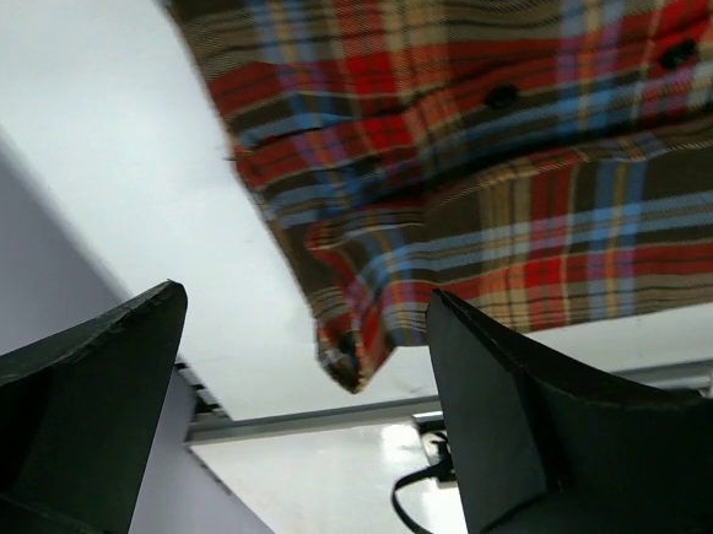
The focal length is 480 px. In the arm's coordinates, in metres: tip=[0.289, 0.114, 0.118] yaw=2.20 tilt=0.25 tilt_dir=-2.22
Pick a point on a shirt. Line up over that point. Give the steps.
Shirt: pixel (482, 129)
Spot straight below the gripper: (325, 161)
Offset right in the image ≈ 0.070 m
Offset up in the image ≈ 0.016 m
Image right, in the arm's axes = (cos(yaw), sin(yaw)) = (cos(2.20), sin(2.20)) = (-0.589, 0.808)
Image up, in the arm's axes = (-sin(yaw), cos(yaw)) = (-0.808, -0.589)
Move = offset right × image right + offset up × image up = 0.070 × (-0.589, 0.808) + 0.016 × (-0.808, -0.589) = (-0.054, 0.047) m
Target = tip + move = (0.289, 0.114) + (-0.054, 0.047) = (0.235, 0.161) m
Distance to move = √((-0.054)² + 0.047²) = 0.072 m
Lined up before moving (within 0.02 m)? 0.072 ≥ 0.02, so no
